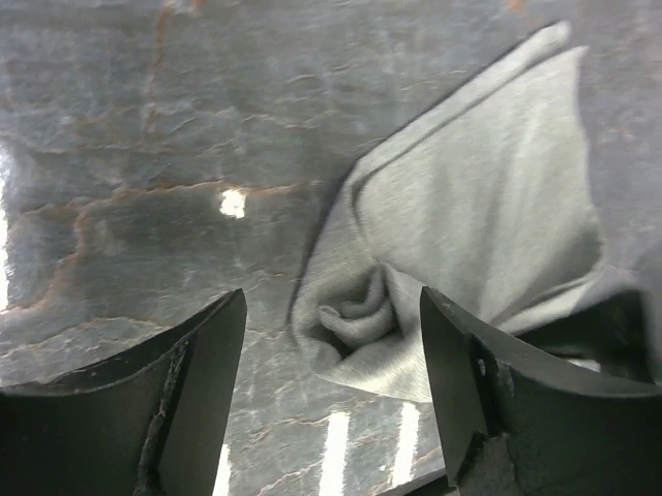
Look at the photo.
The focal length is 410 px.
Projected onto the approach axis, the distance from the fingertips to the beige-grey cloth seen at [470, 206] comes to 3.6 inches.
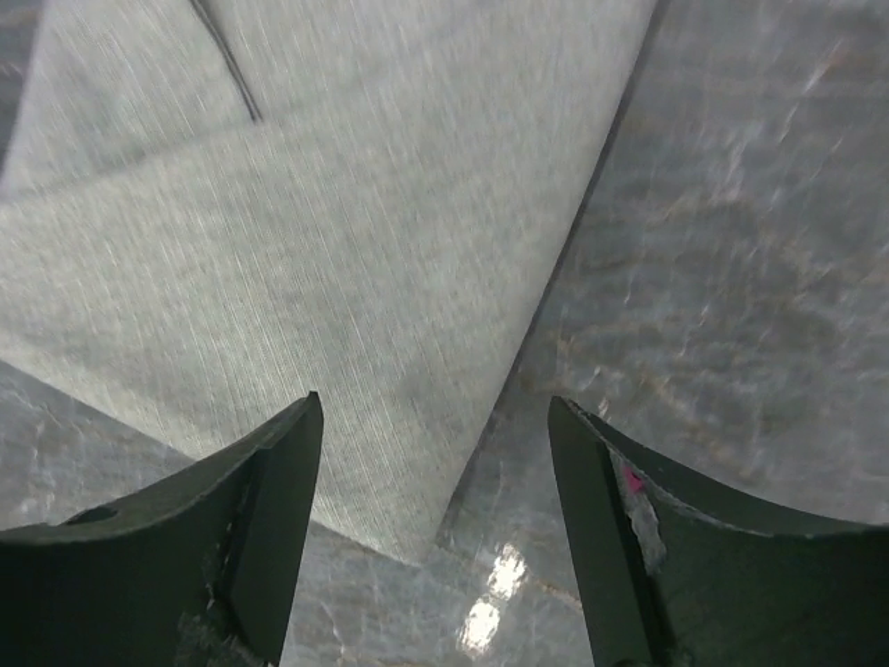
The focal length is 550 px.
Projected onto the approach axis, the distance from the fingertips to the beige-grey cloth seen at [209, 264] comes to 2.8 inches.
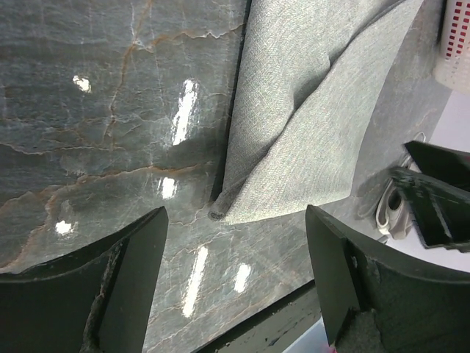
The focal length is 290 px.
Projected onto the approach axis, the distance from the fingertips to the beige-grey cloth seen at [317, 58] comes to 5.0 inches.
